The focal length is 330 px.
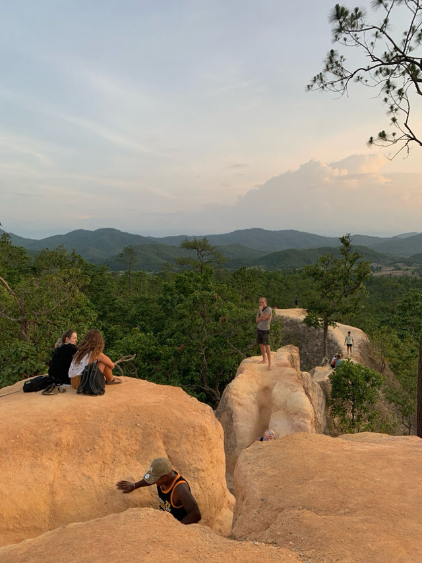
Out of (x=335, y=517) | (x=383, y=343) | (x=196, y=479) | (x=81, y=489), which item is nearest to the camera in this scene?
(x=335, y=517)

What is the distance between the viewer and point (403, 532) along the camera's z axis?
4.01m

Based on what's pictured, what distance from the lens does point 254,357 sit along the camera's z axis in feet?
51.0

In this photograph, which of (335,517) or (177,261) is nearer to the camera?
(335,517)

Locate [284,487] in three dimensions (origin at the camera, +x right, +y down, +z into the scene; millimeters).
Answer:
(1205, 3371, 5457)

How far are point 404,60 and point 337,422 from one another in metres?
17.8

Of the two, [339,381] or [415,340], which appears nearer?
[339,381]

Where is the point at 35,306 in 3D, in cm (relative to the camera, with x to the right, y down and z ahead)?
(-607, 87, 1154)

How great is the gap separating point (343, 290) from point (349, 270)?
1580 mm

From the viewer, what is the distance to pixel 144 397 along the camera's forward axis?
23.3ft

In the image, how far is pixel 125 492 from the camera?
5305 mm

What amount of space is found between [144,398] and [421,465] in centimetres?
527

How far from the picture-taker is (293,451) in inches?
264

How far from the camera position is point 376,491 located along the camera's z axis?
4.98m

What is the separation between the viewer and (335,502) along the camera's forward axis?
477 centimetres

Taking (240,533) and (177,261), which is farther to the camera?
(177,261)

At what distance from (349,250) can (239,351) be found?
42.1ft

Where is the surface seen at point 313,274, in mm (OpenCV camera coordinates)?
(7769, -550, 25234)

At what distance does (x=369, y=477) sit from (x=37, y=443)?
17.7ft

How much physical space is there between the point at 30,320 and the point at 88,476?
24.9 ft

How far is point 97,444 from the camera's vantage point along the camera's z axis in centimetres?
565

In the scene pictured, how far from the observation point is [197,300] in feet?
60.3

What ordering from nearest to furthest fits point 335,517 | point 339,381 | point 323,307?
1. point 335,517
2. point 339,381
3. point 323,307
